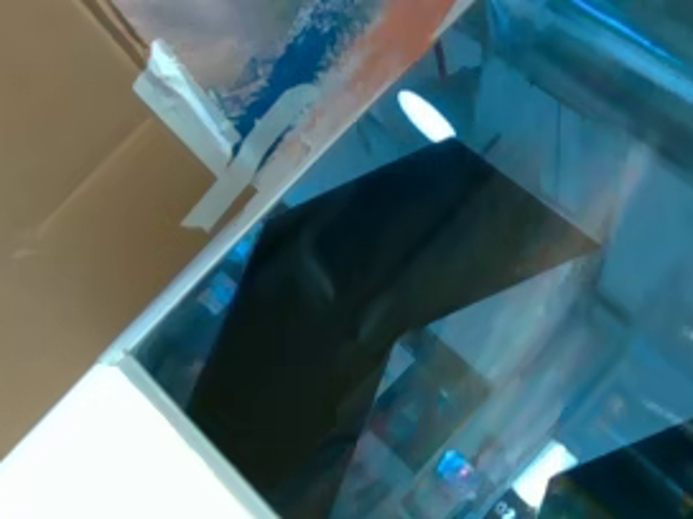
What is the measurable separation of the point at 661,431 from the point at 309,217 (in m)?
0.43

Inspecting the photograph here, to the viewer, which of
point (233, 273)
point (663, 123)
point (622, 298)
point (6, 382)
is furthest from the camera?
point (663, 123)

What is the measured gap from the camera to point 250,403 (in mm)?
875

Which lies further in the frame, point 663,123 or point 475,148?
point 663,123

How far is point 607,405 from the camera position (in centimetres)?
81.9

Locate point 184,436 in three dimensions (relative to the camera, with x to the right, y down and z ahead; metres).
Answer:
(-0.170, 0.185, 0.862)

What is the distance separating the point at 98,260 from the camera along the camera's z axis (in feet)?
2.52

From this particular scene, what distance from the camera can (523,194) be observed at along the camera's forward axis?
93.3cm

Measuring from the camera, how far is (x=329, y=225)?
942 mm

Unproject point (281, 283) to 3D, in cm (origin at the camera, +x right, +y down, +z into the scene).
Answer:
(-7.3, 2.7, 92.6)

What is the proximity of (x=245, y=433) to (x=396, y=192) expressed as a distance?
320 millimetres

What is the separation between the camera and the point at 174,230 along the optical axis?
2.716 feet

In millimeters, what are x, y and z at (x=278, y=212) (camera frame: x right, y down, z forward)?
(-79, -54, 956)

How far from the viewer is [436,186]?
952 mm

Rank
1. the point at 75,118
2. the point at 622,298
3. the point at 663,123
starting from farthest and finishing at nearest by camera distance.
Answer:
the point at 663,123 → the point at 622,298 → the point at 75,118

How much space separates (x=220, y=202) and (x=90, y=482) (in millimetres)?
322

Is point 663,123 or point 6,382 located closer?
point 6,382

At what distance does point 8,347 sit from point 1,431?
12.9cm

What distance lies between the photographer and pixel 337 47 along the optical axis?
0.83 metres

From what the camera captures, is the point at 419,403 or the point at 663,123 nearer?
the point at 419,403

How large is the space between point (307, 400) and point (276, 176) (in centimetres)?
24.2

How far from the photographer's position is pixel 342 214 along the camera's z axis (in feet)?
3.10

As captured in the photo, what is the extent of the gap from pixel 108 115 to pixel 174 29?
0.288 feet
